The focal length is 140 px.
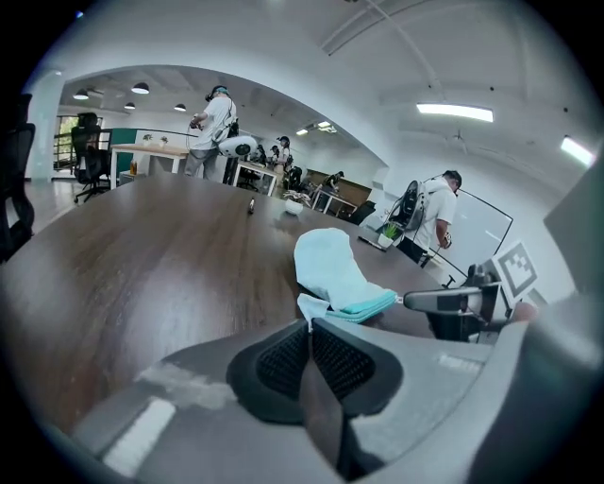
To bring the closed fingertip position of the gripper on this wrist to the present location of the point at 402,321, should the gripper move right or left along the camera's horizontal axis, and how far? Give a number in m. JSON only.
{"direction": "right", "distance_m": 0.154}

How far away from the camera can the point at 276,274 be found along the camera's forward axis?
193 mm

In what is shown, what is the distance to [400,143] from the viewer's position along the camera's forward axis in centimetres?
271.6

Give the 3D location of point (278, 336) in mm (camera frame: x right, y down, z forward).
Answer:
(-17, 54, 77)

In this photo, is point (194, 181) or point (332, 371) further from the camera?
point (194, 181)

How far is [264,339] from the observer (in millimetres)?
72

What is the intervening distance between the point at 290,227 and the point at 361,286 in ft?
0.764

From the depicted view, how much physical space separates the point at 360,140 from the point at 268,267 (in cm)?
339.8

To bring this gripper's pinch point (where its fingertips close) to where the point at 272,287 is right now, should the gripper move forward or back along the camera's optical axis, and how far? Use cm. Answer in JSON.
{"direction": "forward", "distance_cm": 5.9}

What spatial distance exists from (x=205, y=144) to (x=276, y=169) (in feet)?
5.613

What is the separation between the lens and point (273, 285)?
174 millimetres

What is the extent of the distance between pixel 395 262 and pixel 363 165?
4.175 metres

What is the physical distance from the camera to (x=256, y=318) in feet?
0.415

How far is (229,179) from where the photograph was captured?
6.973ft

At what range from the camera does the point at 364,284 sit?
8.34 inches

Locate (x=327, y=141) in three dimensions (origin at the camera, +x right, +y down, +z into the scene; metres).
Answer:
(0.758, -4.060, 4.731)

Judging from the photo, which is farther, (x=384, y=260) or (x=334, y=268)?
(x=384, y=260)

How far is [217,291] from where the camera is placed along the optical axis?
0.432 ft

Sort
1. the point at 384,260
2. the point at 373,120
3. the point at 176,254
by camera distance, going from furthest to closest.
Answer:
the point at 373,120 > the point at 384,260 > the point at 176,254

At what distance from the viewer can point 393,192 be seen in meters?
2.964

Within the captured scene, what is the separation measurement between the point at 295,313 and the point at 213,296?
0.292 ft

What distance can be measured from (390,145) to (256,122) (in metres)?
4.460

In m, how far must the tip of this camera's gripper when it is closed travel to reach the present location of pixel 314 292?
0.072

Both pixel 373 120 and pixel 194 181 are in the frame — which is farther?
pixel 373 120

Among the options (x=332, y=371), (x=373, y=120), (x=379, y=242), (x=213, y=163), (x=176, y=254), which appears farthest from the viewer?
(x=373, y=120)

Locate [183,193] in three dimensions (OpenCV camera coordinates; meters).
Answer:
(-0.321, -0.139, 0.289)

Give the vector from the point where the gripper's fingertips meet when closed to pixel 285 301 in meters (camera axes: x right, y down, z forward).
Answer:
(-0.033, 0.010, 0.050)
